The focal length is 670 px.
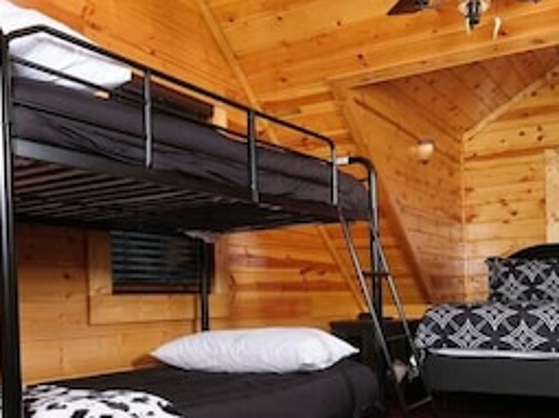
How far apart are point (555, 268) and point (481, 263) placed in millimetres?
816

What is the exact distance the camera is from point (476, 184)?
559cm

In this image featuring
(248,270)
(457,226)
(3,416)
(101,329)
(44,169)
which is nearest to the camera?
(3,416)

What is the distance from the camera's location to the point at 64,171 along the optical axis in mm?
1616

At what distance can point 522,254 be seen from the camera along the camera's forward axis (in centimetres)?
513

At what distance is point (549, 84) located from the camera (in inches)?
214

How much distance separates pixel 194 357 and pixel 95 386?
0.48 meters

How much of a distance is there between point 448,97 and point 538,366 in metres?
2.04

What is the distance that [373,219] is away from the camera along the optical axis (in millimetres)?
2607

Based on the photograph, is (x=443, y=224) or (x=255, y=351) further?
(x=443, y=224)

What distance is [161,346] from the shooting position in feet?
9.47

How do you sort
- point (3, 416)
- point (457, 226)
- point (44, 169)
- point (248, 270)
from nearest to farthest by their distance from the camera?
point (3, 416), point (44, 169), point (248, 270), point (457, 226)

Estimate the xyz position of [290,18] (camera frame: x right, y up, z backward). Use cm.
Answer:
(6, 94, -342)

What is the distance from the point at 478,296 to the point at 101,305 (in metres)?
3.60

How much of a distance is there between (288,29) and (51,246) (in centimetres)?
165

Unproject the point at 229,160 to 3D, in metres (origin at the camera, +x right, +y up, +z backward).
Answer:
(-0.14, 0.13, -1.85)

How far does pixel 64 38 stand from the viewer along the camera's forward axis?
1501 millimetres

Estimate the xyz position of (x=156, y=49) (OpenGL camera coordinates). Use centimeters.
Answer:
(-57, 74, -322)

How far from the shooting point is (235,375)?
237 cm

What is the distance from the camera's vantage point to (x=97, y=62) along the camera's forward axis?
1.61 m

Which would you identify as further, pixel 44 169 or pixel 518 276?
pixel 518 276

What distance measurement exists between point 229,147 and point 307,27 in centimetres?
176

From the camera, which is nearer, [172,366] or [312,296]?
[172,366]
